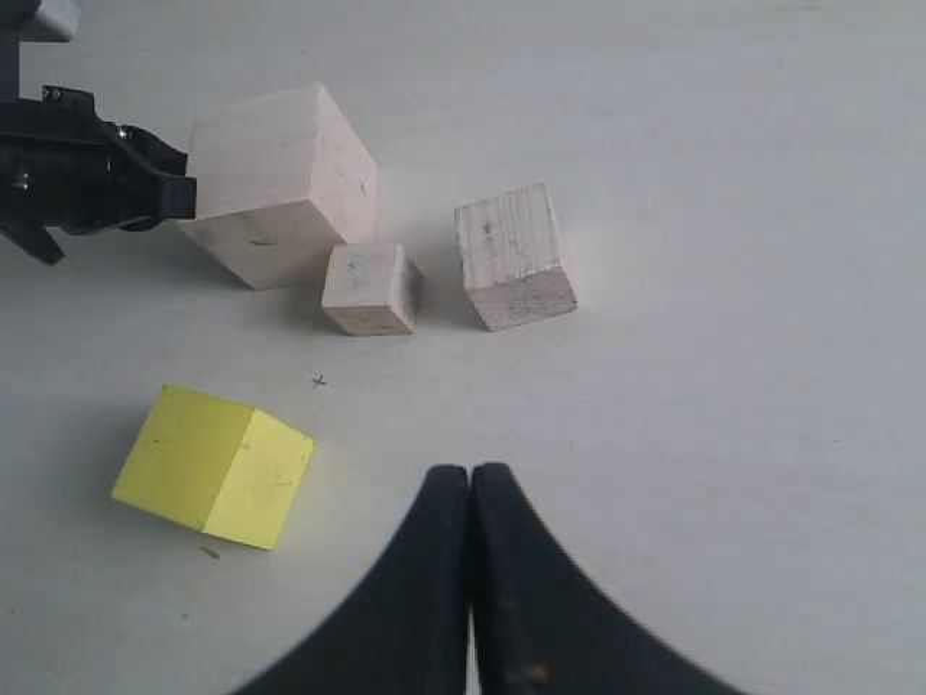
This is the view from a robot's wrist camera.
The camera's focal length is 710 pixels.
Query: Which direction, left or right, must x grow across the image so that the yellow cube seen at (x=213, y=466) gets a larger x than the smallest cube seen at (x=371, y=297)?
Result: left
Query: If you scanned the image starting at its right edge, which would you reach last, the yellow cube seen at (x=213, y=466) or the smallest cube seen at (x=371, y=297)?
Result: the yellow cube
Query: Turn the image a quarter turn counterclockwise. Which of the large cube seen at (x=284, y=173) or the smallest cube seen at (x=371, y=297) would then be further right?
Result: the smallest cube
